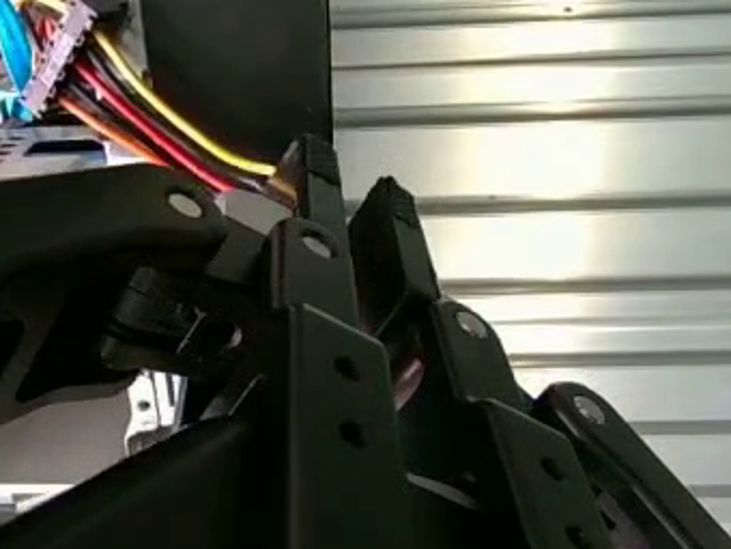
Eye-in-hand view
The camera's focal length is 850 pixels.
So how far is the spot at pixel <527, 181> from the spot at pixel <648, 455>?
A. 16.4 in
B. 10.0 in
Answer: B
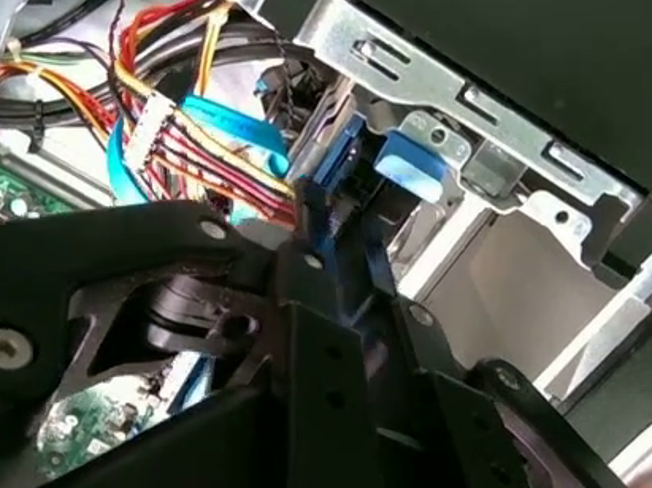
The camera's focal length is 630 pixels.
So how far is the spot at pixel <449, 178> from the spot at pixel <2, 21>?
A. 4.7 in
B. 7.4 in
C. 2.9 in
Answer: B
